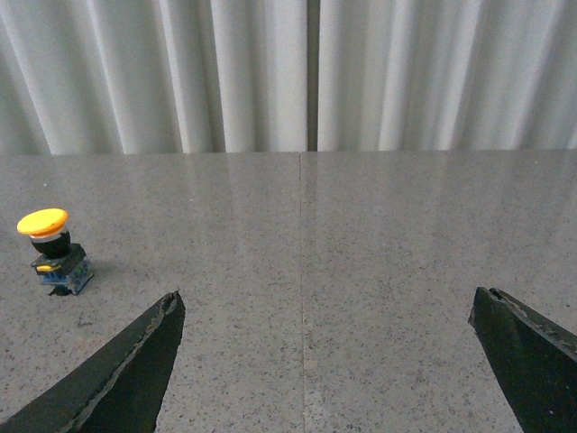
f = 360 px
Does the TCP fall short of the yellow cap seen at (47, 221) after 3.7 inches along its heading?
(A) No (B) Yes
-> (B)
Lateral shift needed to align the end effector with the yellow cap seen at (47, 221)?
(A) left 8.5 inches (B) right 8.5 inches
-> (A)
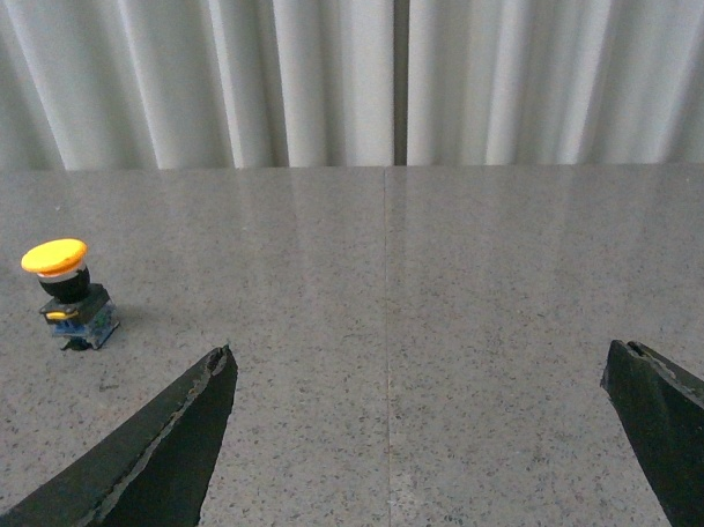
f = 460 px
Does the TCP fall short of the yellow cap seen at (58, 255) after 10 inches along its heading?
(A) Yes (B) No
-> (B)
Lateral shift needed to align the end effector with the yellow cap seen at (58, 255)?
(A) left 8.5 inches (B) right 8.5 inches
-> (A)
